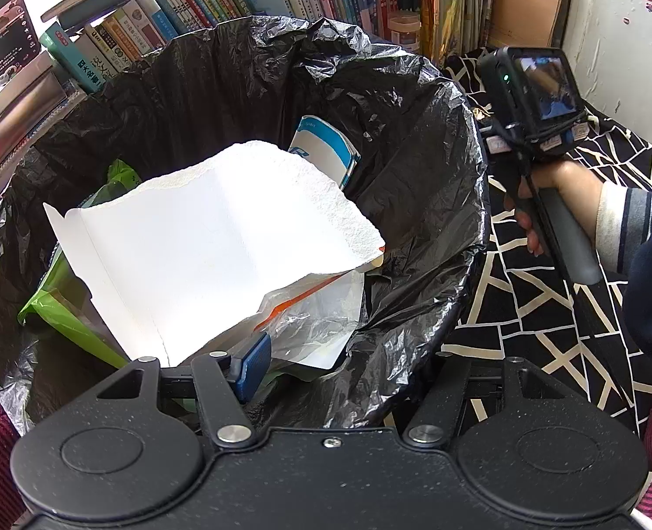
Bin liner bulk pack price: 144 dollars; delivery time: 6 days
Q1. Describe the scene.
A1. A bin lined with a black plastic bag holds a torn white sheet, some green plastic and other litter. Rows of books stand behind it, and on the right a hand holds a dark device with a small lit screen over a black, white and beige patterned fabric. Black gripper parts show along the bottom edge.

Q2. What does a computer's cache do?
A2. It keeps frequently used data close at hand so the computer can get to it faster.

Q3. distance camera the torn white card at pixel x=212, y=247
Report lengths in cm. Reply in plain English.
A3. The camera sees the torn white card at pixel x=212, y=247 at a depth of 17.4 centimeters.

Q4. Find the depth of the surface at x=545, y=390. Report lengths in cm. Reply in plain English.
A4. In camera coordinates, the surface at x=545, y=390 has a depth of 7.2 centimeters.

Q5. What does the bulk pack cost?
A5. The bin liner bulk pack costs 144 dollars.

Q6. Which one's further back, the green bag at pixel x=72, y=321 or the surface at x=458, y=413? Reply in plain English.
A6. Comparing the surface at x=458, y=413 and the green bag at pixel x=72, y=321, the more distant object is the green bag at pixel x=72, y=321.

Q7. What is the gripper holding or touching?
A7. It doesn't clearly seem to be holding anything, though its jaws are over the bin and close to the litter.

